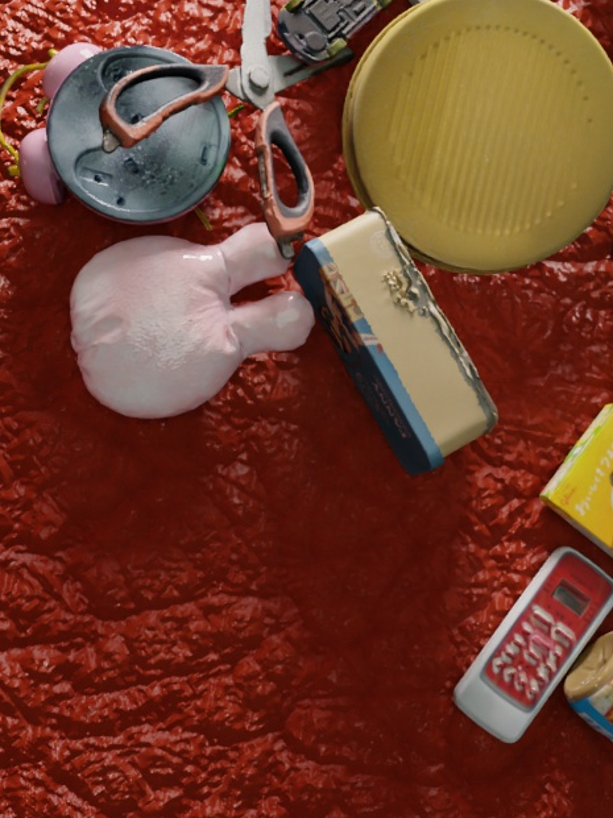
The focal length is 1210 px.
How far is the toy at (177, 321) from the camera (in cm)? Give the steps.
Opposite edges: (80, 371), (290, 264)
Real size ≈ 15.6 cm
Size in pixels = √((290 − 80)² + (371 − 264)²) = 236 px
Distance = focal length × real size ÷ size in pixels = 1210 × 15.6 ÷ 236 = 80.0 cm
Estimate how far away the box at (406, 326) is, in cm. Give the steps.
Opposite edges: (331, 229), (457, 450)
Real size ≈ 16.9 cm
Size in pixels = √((457 − 331)² + (450 − 229)²) = 254 px
Distance = focal length × real size ÷ size in pixels = 1210 × 16.9 ÷ 254 = 80.5 cm
